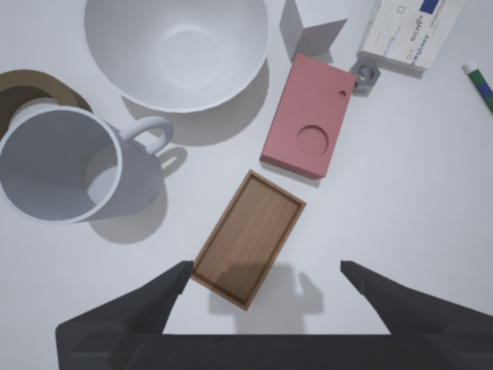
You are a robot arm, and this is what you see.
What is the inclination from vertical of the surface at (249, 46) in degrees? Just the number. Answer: 39
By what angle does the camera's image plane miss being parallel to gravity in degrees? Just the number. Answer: 84
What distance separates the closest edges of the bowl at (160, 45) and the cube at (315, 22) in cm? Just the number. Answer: 3.1
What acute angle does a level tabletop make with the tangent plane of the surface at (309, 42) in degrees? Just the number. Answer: 90
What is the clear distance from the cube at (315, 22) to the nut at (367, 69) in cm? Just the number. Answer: 3.6
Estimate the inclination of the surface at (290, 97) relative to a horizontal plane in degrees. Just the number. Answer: 0
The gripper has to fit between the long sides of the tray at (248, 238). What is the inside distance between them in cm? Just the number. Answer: 6.6
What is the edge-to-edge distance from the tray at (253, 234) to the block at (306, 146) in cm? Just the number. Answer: 1.7
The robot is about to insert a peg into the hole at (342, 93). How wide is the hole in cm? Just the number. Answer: 0.8
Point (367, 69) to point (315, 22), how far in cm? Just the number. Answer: 9.1
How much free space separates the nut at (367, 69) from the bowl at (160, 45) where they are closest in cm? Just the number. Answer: 10.9
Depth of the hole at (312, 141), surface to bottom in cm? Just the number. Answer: 0.6
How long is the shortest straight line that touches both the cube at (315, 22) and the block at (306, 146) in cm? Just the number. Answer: 1.2
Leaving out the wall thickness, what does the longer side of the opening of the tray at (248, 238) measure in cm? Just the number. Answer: 12.2
